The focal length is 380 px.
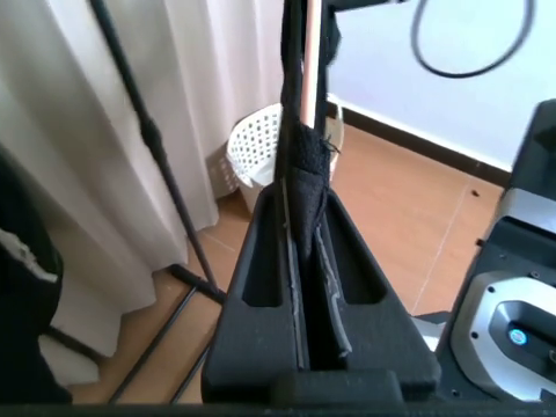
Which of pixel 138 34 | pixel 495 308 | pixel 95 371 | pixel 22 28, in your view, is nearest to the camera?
pixel 495 308

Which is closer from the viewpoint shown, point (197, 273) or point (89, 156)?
point (89, 156)

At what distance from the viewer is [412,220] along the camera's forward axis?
1494 mm

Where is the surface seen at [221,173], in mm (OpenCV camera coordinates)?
(-203, -128, 1360)

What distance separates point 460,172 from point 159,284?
51.38 inches

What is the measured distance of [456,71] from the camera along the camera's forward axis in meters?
1.332

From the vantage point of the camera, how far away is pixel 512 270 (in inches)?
18.11

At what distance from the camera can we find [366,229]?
4.846 feet

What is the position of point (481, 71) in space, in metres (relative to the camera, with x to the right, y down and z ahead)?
(0.686, -0.464, 1.283)

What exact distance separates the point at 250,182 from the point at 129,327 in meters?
0.642

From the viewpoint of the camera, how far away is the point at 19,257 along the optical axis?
1.614ft

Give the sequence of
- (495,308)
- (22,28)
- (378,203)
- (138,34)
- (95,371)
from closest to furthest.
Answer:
(495,308), (22,28), (138,34), (95,371), (378,203)

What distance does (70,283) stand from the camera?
0.925 meters

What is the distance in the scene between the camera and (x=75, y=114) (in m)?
0.724

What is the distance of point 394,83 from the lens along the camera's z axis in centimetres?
151.0

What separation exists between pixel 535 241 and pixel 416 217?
1.057 meters

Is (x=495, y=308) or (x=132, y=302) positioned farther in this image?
(x=132, y=302)

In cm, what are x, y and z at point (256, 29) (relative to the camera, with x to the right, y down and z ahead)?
(-5.8, -48.1, 100.9)

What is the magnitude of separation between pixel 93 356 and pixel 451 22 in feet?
5.135

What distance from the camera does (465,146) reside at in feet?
5.037

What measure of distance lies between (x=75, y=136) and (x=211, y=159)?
0.513m

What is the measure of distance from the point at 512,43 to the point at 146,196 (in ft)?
3.892
